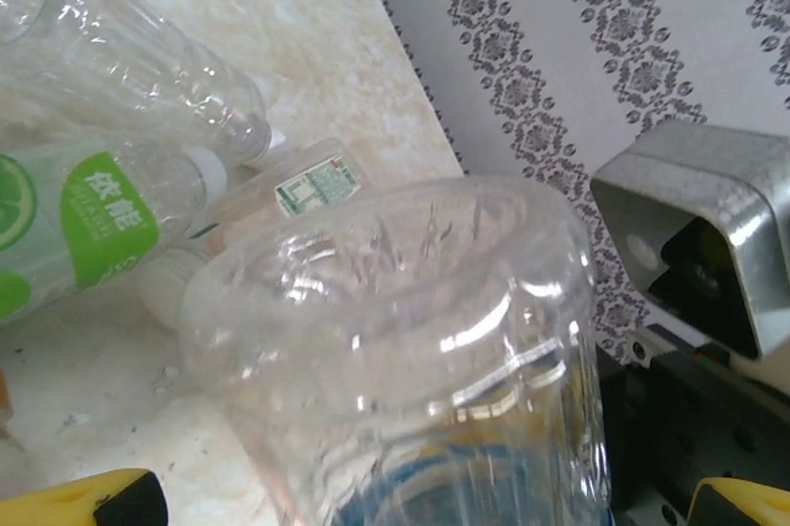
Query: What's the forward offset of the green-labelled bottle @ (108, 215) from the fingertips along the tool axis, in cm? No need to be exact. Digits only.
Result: 14
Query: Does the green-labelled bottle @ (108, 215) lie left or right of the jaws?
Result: left
